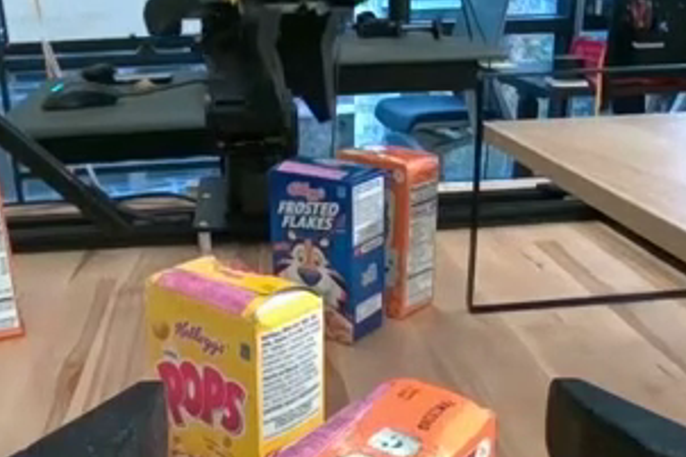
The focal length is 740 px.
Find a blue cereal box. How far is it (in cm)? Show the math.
Location: (330, 198)
Endpoints: (327, 160), (327, 337)
Span in the image = 337 - 160 = 177 px
Real span ~ 13.0 cm
Distance = focal length * real span / span in the image = 740 * 13.0 / 177 = 54.4 cm
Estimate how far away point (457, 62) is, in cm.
109.6
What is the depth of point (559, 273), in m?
0.65
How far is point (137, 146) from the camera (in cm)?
109.3
